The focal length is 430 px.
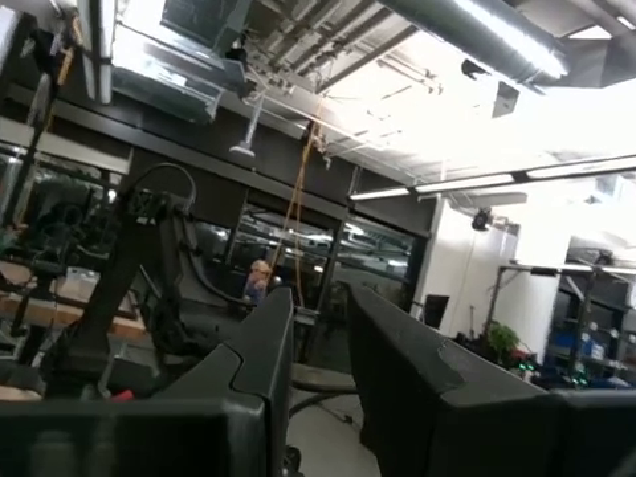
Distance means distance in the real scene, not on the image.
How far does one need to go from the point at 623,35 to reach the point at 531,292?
258.7cm

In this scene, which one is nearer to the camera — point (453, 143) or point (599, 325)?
point (453, 143)

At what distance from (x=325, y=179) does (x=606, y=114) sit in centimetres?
280.0

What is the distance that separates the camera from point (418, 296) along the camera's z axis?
5.344 m

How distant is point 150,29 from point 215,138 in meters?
1.435

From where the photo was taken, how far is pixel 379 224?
17.748 ft

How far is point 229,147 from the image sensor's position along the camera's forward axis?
472.5 centimetres

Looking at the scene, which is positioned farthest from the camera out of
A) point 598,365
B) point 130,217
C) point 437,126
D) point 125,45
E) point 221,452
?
point 598,365

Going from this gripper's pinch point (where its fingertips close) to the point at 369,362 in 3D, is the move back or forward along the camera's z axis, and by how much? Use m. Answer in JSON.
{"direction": "back", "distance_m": 0.022}

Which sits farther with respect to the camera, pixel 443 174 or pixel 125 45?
pixel 443 174

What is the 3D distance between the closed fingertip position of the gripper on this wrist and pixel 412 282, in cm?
556.4

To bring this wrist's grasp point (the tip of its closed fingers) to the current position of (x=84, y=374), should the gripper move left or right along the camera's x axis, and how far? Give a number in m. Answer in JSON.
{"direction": "left", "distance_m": 0.366}

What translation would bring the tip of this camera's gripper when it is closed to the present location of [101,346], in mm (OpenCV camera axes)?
(-336, 149, 532)

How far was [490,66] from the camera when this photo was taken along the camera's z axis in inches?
99.22

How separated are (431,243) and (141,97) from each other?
3.699 m

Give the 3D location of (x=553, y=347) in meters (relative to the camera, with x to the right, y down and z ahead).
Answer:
(2.403, 1.122, 4.598)

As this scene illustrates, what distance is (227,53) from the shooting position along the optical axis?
338.8 cm

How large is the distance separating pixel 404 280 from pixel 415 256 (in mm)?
336

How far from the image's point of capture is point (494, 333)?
357.9cm

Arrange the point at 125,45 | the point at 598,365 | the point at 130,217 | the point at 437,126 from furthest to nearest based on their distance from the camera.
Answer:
the point at 598,365, the point at 437,126, the point at 125,45, the point at 130,217

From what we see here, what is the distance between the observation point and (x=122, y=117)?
168.81 inches

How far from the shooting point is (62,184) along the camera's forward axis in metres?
4.029

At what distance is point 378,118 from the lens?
4.191 metres

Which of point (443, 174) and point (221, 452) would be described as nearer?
point (221, 452)

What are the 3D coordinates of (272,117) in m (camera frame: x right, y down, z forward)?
(-0.522, -1.369, 4.854)

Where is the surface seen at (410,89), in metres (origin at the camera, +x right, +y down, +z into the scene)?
(0.767, -1.252, 3.681)

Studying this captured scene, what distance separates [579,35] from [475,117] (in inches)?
45.51
